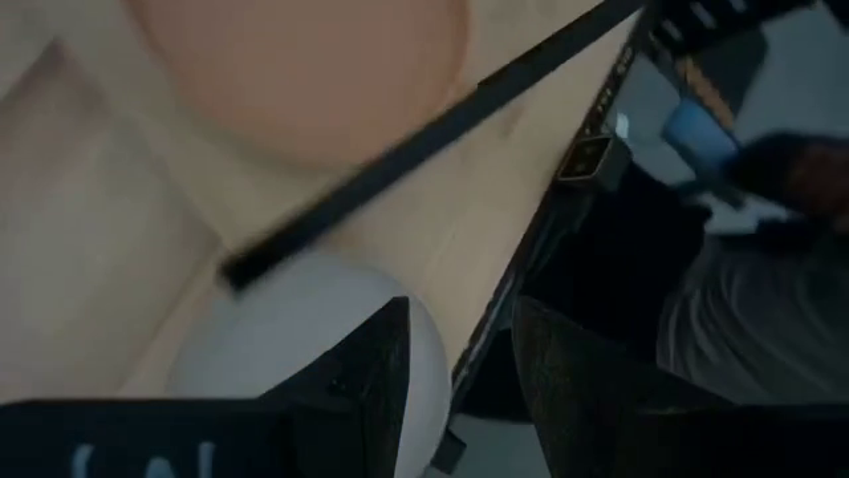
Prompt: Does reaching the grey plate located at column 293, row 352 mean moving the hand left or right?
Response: Left.

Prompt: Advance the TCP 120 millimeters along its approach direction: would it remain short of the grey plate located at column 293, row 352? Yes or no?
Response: Yes.

